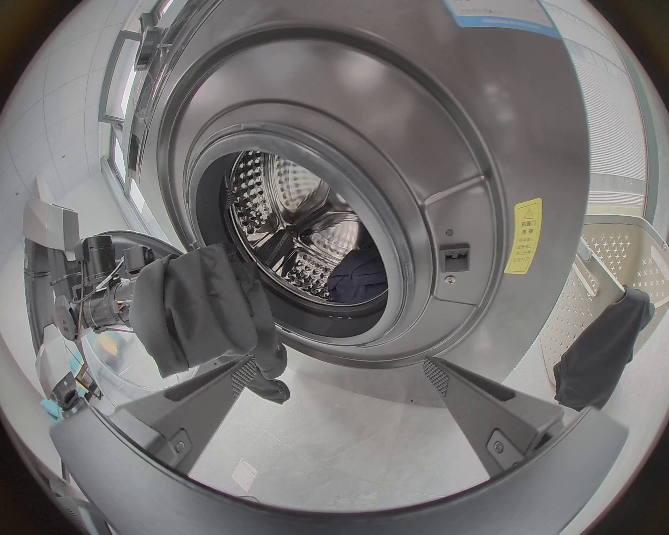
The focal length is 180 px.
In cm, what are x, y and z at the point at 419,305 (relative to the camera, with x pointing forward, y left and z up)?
(16.2, -8.1, -3.6)

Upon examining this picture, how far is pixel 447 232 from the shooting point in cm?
11.0

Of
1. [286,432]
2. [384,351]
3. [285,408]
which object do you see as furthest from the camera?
[285,408]

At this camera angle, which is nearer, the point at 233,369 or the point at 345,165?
the point at 233,369

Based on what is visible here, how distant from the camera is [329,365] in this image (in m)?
0.373

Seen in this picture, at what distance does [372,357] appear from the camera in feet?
0.918

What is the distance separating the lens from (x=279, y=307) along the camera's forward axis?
346 millimetres

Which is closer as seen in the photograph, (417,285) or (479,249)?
(479,249)

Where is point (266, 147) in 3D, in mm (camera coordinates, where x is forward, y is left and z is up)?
(112, 50, 88)

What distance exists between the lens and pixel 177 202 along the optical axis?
0.217 meters

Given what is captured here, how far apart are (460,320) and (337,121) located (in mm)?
194

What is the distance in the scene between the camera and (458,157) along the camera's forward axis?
7.8 cm

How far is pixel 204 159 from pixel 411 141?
0.608 feet

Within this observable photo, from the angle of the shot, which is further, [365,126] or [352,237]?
[352,237]

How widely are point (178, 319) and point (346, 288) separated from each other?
0.344 metres

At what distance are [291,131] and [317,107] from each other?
0.077 feet

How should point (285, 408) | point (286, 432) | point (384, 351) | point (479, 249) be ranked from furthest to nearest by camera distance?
point (285, 408)
point (286, 432)
point (384, 351)
point (479, 249)

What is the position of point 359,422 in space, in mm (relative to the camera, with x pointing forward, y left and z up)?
(392, -66, -416)

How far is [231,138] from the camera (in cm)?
11.5

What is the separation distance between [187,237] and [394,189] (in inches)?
13.94

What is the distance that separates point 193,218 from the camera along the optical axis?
215 millimetres

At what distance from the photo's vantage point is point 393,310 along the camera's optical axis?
17.5cm

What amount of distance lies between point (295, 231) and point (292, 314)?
1.017ft
